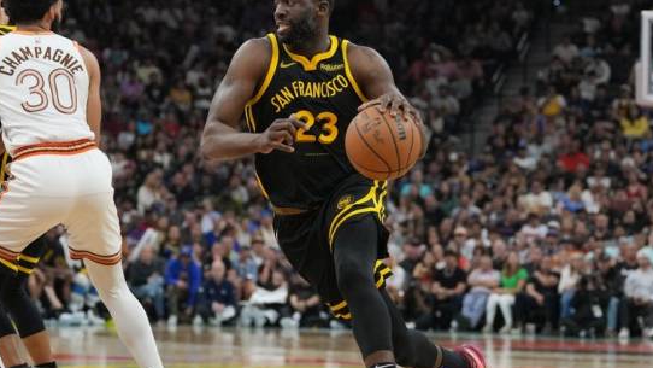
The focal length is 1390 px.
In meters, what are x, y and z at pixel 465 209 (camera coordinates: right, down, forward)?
(2.01, 0.37, 20.21)

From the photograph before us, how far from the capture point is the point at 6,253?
19.8 ft

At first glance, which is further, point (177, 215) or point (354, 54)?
point (177, 215)

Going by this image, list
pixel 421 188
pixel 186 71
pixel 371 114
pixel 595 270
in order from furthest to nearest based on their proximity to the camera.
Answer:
pixel 186 71 → pixel 421 188 → pixel 595 270 → pixel 371 114

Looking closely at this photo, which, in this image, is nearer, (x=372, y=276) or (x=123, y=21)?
(x=372, y=276)

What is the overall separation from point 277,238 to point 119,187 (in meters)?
15.8

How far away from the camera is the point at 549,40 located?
26.7 metres

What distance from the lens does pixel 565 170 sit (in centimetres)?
2097

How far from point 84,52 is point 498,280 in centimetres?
1266

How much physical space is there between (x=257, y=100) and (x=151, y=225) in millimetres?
14515

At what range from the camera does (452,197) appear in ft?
69.1

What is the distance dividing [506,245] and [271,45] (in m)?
13.2

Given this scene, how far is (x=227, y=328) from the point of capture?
18.1 metres

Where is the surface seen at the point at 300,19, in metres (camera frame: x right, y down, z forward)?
(-0.11, -0.73, 6.17)

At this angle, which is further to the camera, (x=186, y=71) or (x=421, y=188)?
(x=186, y=71)

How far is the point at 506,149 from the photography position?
74.4 feet

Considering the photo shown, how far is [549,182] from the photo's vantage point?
68.5 feet

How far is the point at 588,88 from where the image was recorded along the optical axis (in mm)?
23133

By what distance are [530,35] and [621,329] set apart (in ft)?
33.8

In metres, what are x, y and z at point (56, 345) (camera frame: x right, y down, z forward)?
(-2.64, 1.58, 13.54)

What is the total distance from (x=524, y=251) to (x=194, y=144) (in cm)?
660

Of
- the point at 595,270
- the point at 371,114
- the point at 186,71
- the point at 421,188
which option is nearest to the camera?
the point at 371,114

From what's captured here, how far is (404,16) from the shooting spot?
27621 mm
